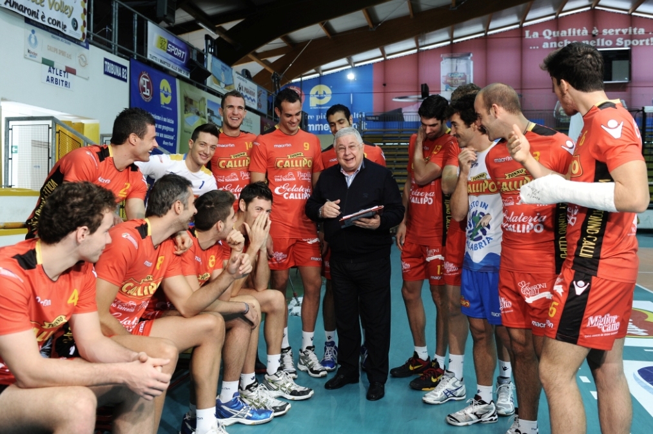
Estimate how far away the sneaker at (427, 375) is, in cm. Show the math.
Edge pixels: (411, 388), (438, 362)
Physical size across the view ≈ 25.0 cm
Apparent size = √((438 − 411)² + (388 − 362)²) = 37 px
Focal length ≈ 580 px
Distance = focal length × physical size ÷ apparent size = 580 × 25.0 ÷ 37 = 391.9 cm
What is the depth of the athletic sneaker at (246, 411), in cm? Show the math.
Edge pixels: (215, 412), (272, 411)
Physical size across the view ≈ 29.6 cm
Apparent size = √((272 − 215)² + (412 − 411)²) = 57 px
Distance = focal length × physical size ÷ apparent size = 580 × 29.6 ÷ 57 = 301.2 cm
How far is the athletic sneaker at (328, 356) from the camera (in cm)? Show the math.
Edge pixels: (329, 341), (329, 371)
Physical size across the view ≈ 20.8 cm
Apparent size = 371 − 341 = 30 px
Distance = focal length × physical size ÷ apparent size = 580 × 20.8 ÷ 30 = 402.1 cm
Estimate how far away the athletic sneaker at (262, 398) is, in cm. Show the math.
Edge pixels: (245, 387), (283, 414)
Physical size across the view ≈ 26.1 cm
Apparent size = √((283 − 245)² + (414 − 387)²) = 47 px
Distance = focal length × physical size ÷ apparent size = 580 × 26.1 ÷ 47 = 322.1 cm
